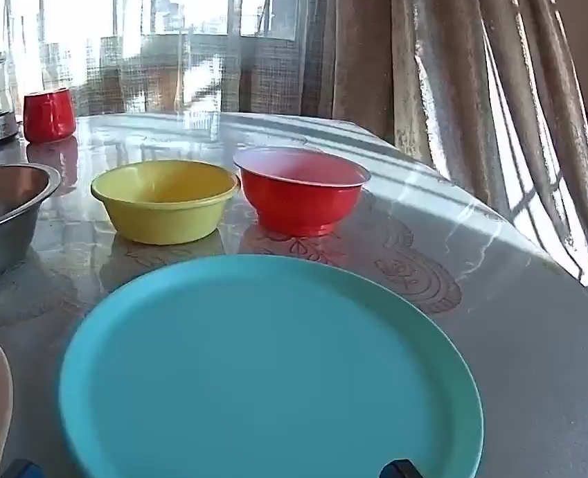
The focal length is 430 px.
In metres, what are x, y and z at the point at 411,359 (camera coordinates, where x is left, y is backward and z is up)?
(-0.068, -0.226, -0.064)

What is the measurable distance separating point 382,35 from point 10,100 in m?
1.017

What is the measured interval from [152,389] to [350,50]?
1.058 m

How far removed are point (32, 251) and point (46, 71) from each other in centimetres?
96.8

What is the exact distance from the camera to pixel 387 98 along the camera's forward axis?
1097 millimetres

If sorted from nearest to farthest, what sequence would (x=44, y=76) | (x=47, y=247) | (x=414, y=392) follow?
(x=414, y=392) < (x=47, y=247) < (x=44, y=76)

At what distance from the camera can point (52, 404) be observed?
0.159 meters

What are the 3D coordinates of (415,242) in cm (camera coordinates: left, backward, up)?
(-11.4, -38.8, 0.1)

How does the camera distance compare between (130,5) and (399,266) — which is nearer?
(399,266)

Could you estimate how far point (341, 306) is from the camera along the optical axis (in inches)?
10.37

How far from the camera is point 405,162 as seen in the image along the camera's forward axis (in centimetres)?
69.4

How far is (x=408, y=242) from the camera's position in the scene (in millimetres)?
383

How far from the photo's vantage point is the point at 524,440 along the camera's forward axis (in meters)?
0.186

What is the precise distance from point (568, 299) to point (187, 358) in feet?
1.174

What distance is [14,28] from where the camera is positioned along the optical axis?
2.970 feet

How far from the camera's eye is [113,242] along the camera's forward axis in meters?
0.308

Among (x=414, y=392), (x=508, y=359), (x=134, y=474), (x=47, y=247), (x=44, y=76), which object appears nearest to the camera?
(x=134, y=474)

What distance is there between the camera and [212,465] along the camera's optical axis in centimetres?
14.6

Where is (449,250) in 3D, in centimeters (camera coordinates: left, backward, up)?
(-14.8, -38.8, -0.5)

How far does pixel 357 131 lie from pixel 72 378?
83.0 centimetres

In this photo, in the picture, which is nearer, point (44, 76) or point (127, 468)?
point (127, 468)

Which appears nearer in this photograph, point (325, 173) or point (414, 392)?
point (414, 392)

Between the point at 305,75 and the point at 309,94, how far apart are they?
5.7 cm
